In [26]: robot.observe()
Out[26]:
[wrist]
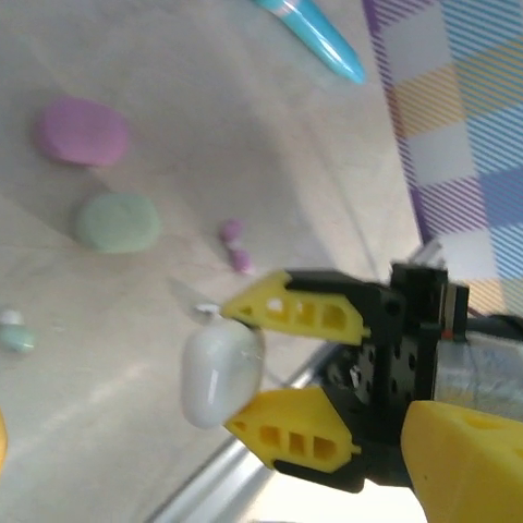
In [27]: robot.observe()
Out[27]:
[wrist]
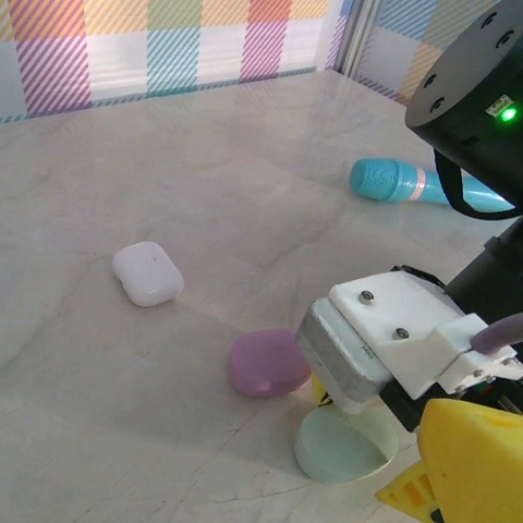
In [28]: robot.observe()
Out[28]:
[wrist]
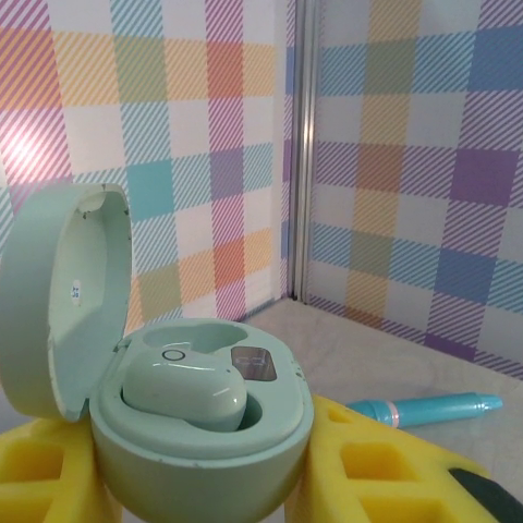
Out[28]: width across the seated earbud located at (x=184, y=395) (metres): 0.012
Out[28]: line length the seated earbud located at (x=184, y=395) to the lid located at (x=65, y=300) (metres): 0.034
